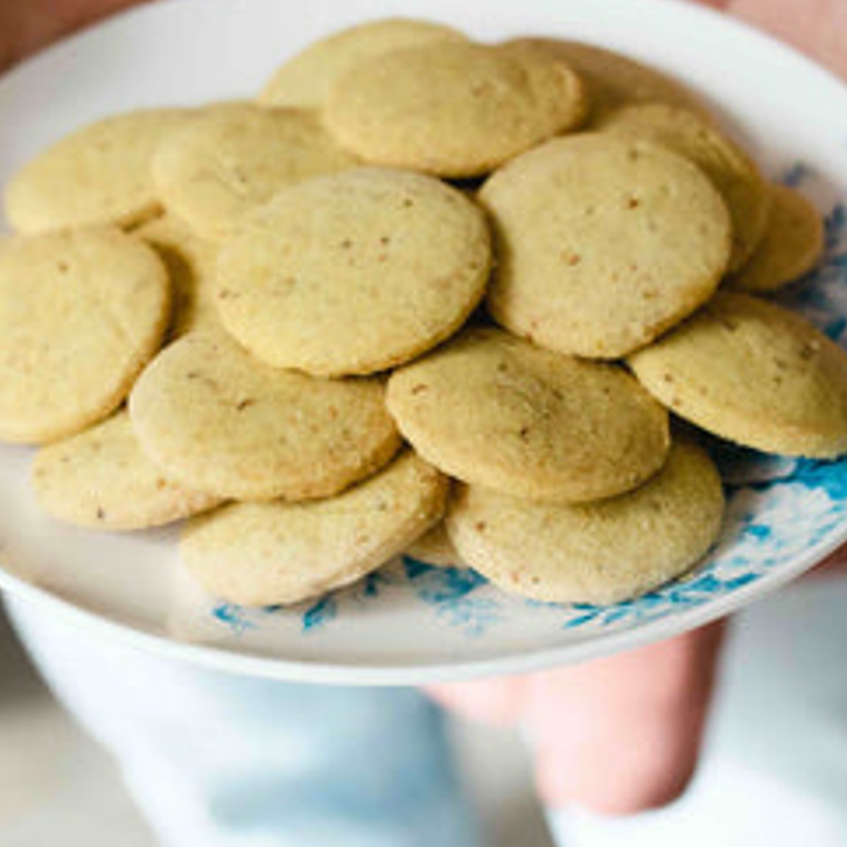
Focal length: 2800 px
(1) The round cookie at (526,418) to the spot at pixel (117,330), how far? A rough figure will do. Write numbers in words.
Solution: Eight centimetres.
(2) I want to know how far the round cookie at (526,418) is from the camera. A rough figure will do. Write numbers in words.
Solution: Forty-nine centimetres.
(3) distance camera the spot at pixel (656,456)
A rough figure will do. Write numbers in words.
Solution: Fifty centimetres.
(4) In three-dimensional space, how far apart are the spot at pixel (656,456) and the spot at pixel (162,82)? A rough figure will do. Write numbers in words.
Solution: Fifteen centimetres.
(5) Assess if the spot at pixel (162,82) is at a larger distance from the camera than the spot at pixel (278,575). Yes or no?
Solution: Yes.
(6) What's the z-distance of the spot at pixel (117,330) from the camera? A rough figure will do. Write numbers in words.
Solution: Fifty-two centimetres.
